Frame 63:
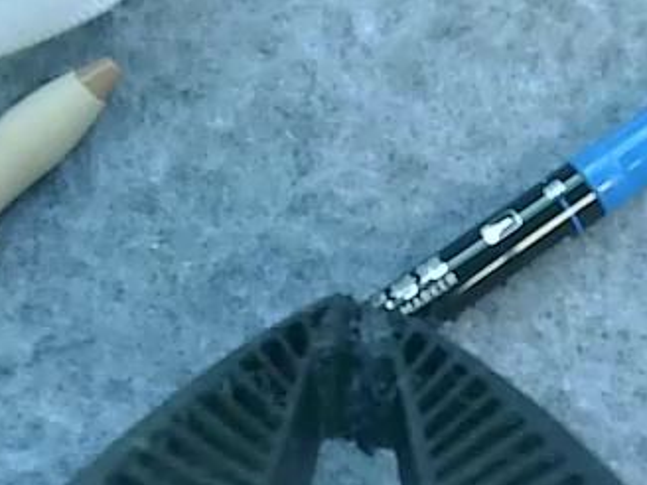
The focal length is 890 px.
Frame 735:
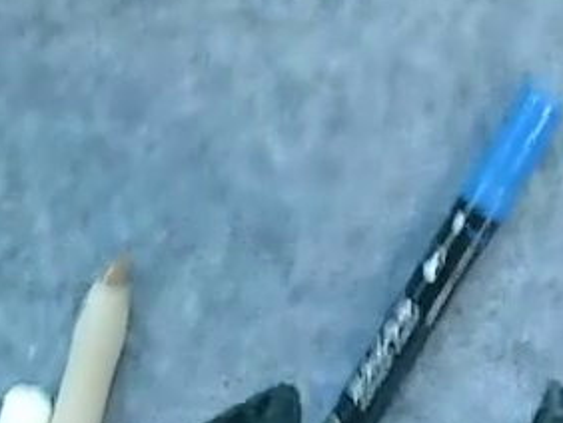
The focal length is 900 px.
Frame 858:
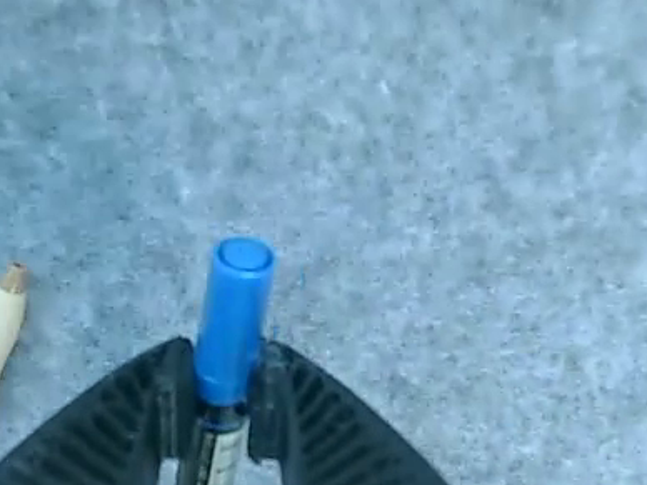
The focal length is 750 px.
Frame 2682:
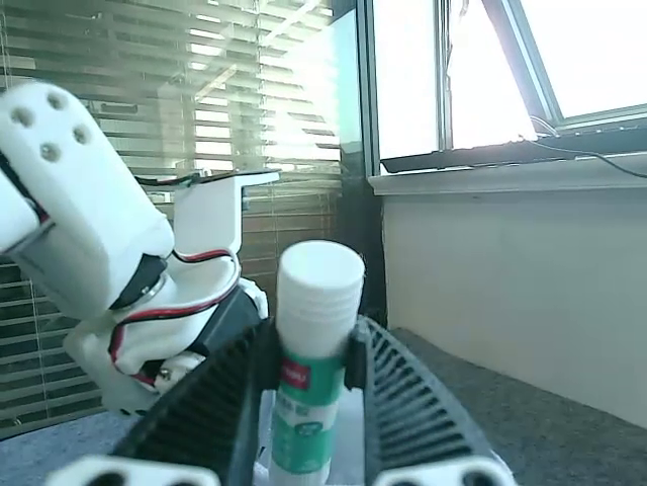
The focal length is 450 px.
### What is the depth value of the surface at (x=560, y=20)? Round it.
Around 80 cm.

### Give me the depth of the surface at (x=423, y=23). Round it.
Around 83 cm.

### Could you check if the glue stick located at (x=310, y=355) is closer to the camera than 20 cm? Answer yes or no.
Yes.

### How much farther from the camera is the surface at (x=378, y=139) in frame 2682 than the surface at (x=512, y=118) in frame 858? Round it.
63 cm.

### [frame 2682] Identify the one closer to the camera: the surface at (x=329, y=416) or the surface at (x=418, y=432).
The surface at (x=418, y=432).

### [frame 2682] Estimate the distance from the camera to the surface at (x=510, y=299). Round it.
Around 56 cm.

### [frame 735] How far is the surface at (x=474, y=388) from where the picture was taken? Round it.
Around 19 cm.

